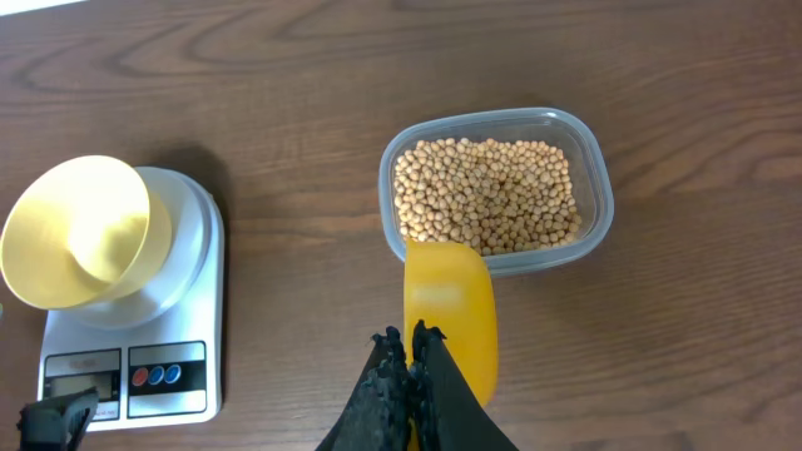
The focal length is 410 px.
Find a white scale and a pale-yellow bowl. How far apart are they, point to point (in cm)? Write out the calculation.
White scale: at (132, 346), depth ≈ 33.1 cm
Pale-yellow bowl: at (88, 231), depth ≈ 33.9 cm
Gap across the image ≈ 10.4 cm
Depth gap = 33.9 − 33.1 = 0.8 cm
Distance = √(gap across the image² + depth gap²) = √(10.4² + 0.8²) = 10.4 cm
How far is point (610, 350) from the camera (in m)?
0.314
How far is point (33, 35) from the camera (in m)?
0.484
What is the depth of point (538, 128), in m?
0.313
